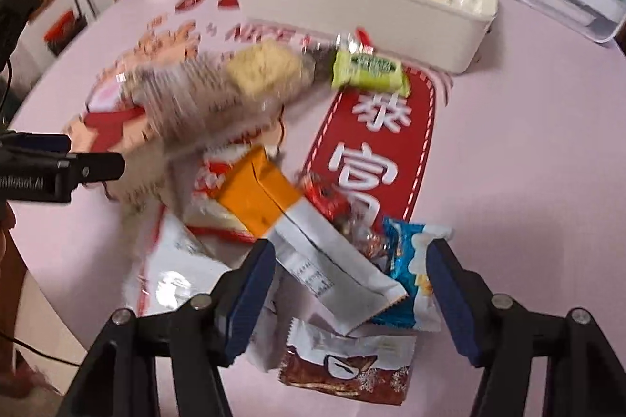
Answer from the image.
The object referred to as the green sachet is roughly 7.1cm long.
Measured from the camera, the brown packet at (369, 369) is 14.9cm away.
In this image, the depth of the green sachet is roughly 26.4cm.
